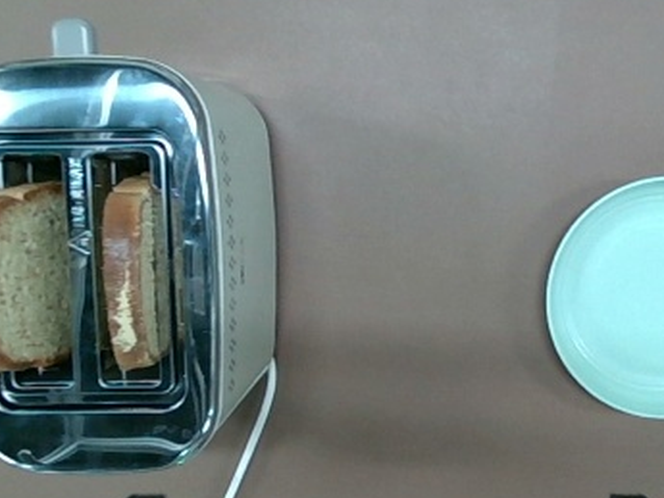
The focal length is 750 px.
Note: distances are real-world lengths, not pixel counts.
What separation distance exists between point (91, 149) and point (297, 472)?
339 mm

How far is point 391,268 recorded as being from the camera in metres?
0.621

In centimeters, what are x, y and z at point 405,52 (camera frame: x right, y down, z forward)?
(6.0, -15.9, 59.8)

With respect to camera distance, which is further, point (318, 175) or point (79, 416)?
point (318, 175)

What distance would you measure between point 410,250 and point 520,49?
18.8 cm

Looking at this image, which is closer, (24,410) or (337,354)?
(24,410)

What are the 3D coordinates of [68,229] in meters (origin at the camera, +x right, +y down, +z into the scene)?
(-0.152, -0.012, 0.460)

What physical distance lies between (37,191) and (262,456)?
30.9 centimetres

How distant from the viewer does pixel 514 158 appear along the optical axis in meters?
0.596

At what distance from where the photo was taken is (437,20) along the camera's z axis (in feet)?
1.939

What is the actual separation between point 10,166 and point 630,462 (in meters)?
0.521

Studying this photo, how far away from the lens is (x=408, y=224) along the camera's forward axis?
615 millimetres

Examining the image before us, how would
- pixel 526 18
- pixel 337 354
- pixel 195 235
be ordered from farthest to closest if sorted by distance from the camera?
pixel 337 354 → pixel 526 18 → pixel 195 235

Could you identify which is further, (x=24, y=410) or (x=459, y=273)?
(x=459, y=273)

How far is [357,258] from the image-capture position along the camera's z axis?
2.049ft

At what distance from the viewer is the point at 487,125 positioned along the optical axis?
596mm

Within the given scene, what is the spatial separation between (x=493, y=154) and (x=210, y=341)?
278mm

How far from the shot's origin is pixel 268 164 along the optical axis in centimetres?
60.0

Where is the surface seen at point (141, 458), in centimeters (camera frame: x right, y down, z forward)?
(-11.3, 12.6, 47.2)

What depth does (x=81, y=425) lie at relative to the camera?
474mm

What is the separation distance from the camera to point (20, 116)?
0.455 meters

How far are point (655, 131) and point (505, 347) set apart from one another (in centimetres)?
21.7

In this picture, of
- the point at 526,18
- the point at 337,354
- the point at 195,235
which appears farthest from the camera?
the point at 337,354
